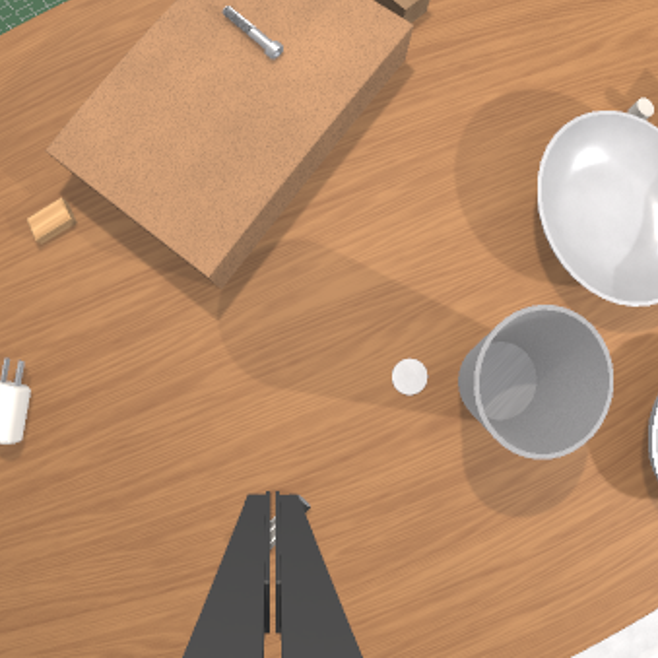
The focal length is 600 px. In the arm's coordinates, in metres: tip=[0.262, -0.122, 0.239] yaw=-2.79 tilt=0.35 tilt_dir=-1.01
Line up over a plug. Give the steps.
Plug: at (8, 408)
Spot straight below the gripper: (305, 417)
Error right in the image ≈ -0.211 m
Error up in the image ≈ 0.001 m
Image right, in the arm's axes = (cos(yaw), sin(yaw)) = (cos(-2.79), sin(-2.79)) = (-0.939, -0.344)
Image up, in the arm's axes = (-sin(yaw), cos(yaw)) = (0.344, -0.939)
Move = error right × image right + error up × image up = -0.211 × (-0.939, -0.344) + 0.001 × (0.344, -0.939) = (0.198, 0.072) m
Goal = tip + move = (0.262, -0.122) + (0.198, 0.072) = (0.460, -0.050) m
Length of the move = √(0.198² + 0.072²) = 0.211 m
Lined up before the move (within 0.02 m)? 0.211 ≥ 0.02, so no
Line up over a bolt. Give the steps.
Bolt: at (255, 33)
Spot straight below the gripper: (305, 417)
Error right in the image ≈ -0.032 m
Error up in the image ≈ 0.258 m
Image right, in the arm's axes = (cos(yaw), sin(yaw)) = (cos(-2.79), sin(-2.79)) = (-0.939, -0.344)
Image up, in the arm's axes = (-sin(yaw), cos(yaw)) = (0.344, -0.939)
Move = error right × image right + error up × image up = -0.032 × (-0.939, -0.344) + 0.258 × (0.344, -0.939) = (0.119, -0.231) m
Goal = tip + move = (0.262, -0.122) + (0.119, -0.231) = (0.381, -0.353) m
Length of the move = √(0.119² + (-0.231)²) = 0.260 m
Lined up before the move (within 0.02 m)? 0.260 ≥ 0.02, so no
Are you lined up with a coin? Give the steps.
Coin: at (410, 377)
Spot straight below the gripper: (305, 417)
Error right in the image ≈ 0.073 m
Error up in the image ≈ 0.028 m
Image right, in the arm's axes = (cos(yaw), sin(yaw)) = (cos(-2.79), sin(-2.79)) = (-0.939, -0.344)
Image up, in the arm's axes = (-sin(yaw), cos(yaw)) = (0.344, -0.939)
Move = error right × image right + error up × image up = 0.073 × (-0.939, -0.344) + 0.028 × (0.344, -0.939) = (-0.059, -0.051) m
Goal = tip + move = (0.262, -0.122) + (-0.059, -0.051) = (0.203, -0.173) m
Length of the move = √((-0.059)² + (-0.051)²) = 0.078 m
Lined up (within 0.02 m)? 0.078 ≥ 0.02, so no
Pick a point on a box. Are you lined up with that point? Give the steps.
Box: at (231, 107)
Spot straight below the gripper: (305, 417)
Error right in the image ≈ -0.048 m
Error up in the image ≈ 0.206 m
Image right, in the arm's axes = (cos(yaw), sin(yaw)) = (cos(-2.79), sin(-2.79)) = (-0.939, -0.344)
Image up, in the arm's axes = (-sin(yaw), cos(yaw)) = (0.344, -0.939)
Move = error right × image right + error up × image up = -0.048 × (-0.939, -0.344) + 0.206 × (0.344, -0.939) = (0.116, -0.177) m
Goal = tip + move = (0.262, -0.122) + (0.116, -0.177) = (0.378, -0.299) m
Length of the move = √(0.116² + (-0.177)²) = 0.212 m
Lined up (within 0.02 m)? 0.212 ≥ 0.02, so no
